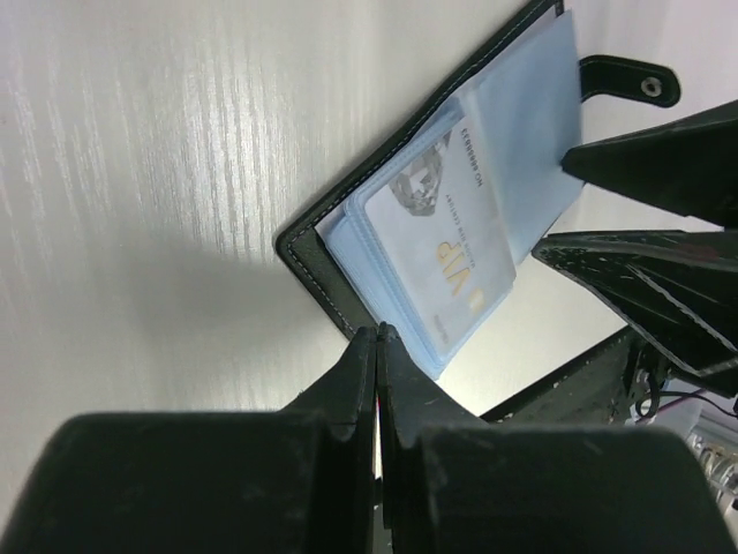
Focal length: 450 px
### Kindly provide the distance between the surface at (555, 110) and the surface at (428, 335).
(A) 2.5 centimetres (B) 4.2 centimetres (C) 7.0 centimetres (D) 11.8 centimetres
D

### Kindly provide the distance between the surface at (686, 364) and the surface at (80, 380).
(A) 70.4 centimetres (B) 38.2 centimetres (C) 20.7 centimetres (D) 11.3 centimetres
C

### Kindly provide the distance between the surface at (303, 324) and the surface at (220, 21).
(A) 9.3 centimetres (B) 18.1 centimetres
A

### What distance separates the surface at (220, 21) from the camera?
(A) 11.1 centimetres (B) 23.2 centimetres
A

### Which is at less depth: the surface at (686, 364) or the surface at (555, 110)?
(A) the surface at (686, 364) (B) the surface at (555, 110)
A

